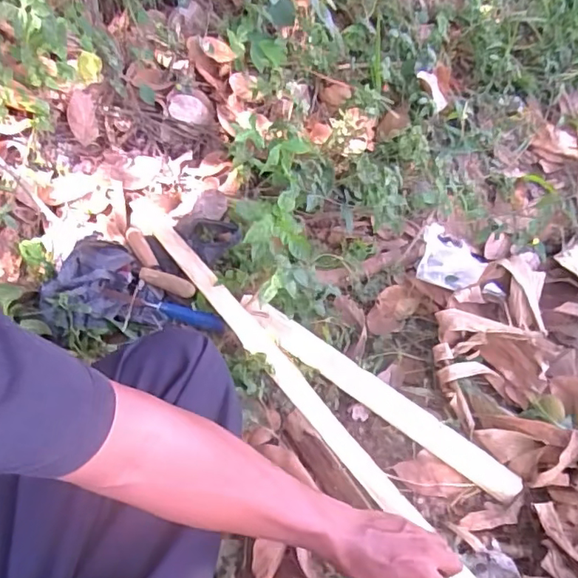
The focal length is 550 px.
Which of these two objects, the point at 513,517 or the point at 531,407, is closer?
the point at 513,517

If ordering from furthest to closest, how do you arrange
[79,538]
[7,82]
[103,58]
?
[103,58] → [7,82] → [79,538]

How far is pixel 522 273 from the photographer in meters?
0.851

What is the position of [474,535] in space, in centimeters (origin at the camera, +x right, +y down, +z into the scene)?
(22.0, 29.4, 64.4)

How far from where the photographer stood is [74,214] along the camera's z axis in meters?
0.931

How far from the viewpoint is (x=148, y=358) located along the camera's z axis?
54.2 cm

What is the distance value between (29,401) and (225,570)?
0.396 meters

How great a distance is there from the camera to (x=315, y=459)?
2.249ft

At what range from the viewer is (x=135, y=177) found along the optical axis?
3.340 feet

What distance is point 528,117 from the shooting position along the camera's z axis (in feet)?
4.260

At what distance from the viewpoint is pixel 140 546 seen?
1.572 feet

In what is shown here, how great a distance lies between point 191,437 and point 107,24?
3.447ft

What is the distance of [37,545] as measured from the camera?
1.510ft

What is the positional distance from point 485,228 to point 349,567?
0.727 metres

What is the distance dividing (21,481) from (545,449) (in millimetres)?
596

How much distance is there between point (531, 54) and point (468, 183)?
0.644m

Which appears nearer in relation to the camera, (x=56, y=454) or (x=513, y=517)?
(x=56, y=454)

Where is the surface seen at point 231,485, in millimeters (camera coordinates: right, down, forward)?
(-44, 151, 421)

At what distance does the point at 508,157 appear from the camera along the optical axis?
4.115 feet

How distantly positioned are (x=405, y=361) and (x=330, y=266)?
0.687ft

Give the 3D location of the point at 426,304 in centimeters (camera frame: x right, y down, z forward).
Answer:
(23.2, 2.6, 91.8)

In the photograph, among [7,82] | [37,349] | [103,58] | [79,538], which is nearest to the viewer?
[37,349]

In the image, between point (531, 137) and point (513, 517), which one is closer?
point (513, 517)
